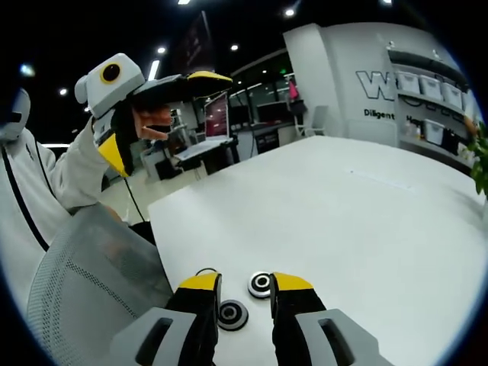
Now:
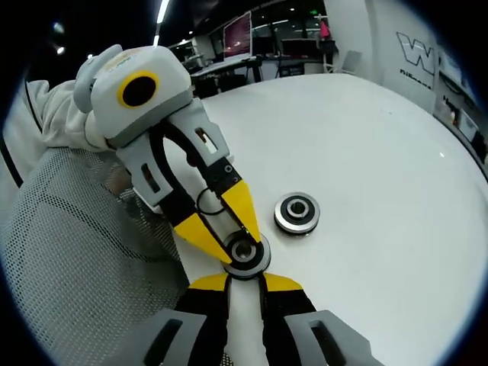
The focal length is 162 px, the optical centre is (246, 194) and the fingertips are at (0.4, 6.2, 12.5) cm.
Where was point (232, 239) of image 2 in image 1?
[221, 306]
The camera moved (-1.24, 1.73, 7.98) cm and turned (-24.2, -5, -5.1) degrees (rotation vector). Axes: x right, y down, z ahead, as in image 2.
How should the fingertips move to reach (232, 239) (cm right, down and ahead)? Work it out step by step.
Same point in image 1: (221, 306)
Lens distortion: too large to triangulate
Depth ≈ 13.2 cm
Right of the camera = (x - centre x) × depth / focal length = (232 - 246) × 13.2 / 162 = -1.1 cm
Down from the camera = (y - centre y) × depth / focal length = (239 - 194) × 13.2 / 162 = 3.7 cm
Offset = (right, down, depth) - fingertips = (-1.1, 3.7, 13.2) - (0.4, 6.2, 12.5) = (-1.5, -2.5, 0.7) cm
Between the fingers? no
